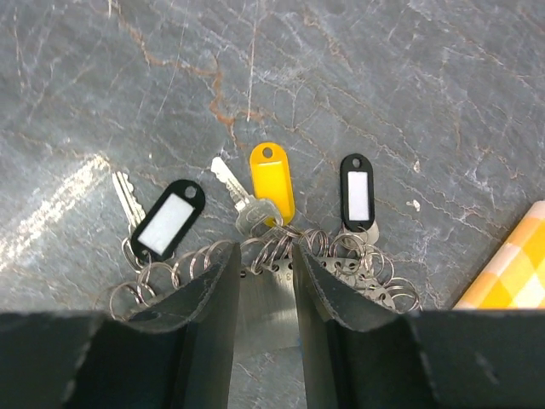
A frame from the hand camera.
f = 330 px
In image pixels, stepping by dx = x of the black tag at (173, 215) minus x of the yellow tag at (269, 166) moves you which way, right or left? Answer in JSON.

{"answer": "left"}

If you flipped this picture across its vertical axis, on which side of the yellow tag at (269, 166) would the black tag at (173, 215) be: right or left? Answer in JSON.

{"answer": "right"}

